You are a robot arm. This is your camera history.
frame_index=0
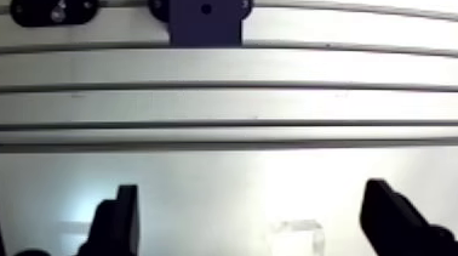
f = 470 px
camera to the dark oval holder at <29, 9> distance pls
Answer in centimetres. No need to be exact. 48
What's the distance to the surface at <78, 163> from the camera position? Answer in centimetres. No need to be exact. 56
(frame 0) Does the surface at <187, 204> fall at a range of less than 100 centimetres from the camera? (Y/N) Y
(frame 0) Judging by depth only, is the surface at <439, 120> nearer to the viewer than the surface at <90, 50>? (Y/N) N
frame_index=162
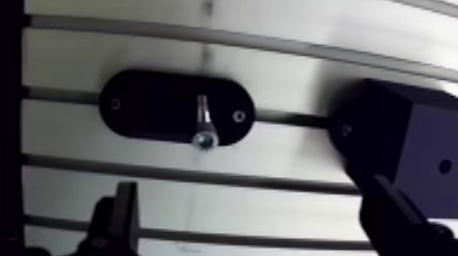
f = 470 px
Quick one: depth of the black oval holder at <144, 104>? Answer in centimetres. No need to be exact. 30
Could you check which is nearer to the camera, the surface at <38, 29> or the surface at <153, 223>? surface at <38, 29>
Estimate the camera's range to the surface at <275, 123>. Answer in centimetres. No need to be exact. 33
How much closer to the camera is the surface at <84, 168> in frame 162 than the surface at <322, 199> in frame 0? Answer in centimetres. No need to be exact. 30
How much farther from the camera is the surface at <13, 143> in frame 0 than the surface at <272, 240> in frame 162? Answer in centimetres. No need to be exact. 19
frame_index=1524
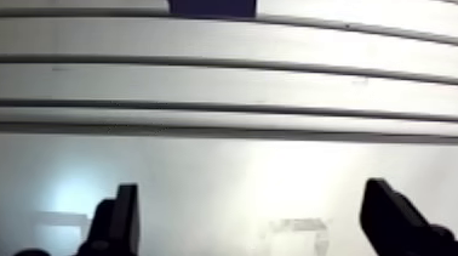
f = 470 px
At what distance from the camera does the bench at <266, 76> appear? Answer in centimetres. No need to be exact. 50
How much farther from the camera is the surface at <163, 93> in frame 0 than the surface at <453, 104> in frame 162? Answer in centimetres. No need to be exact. 27
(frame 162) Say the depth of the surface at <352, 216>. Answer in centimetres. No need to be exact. 36
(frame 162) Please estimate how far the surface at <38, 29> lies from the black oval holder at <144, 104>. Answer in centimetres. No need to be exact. 9
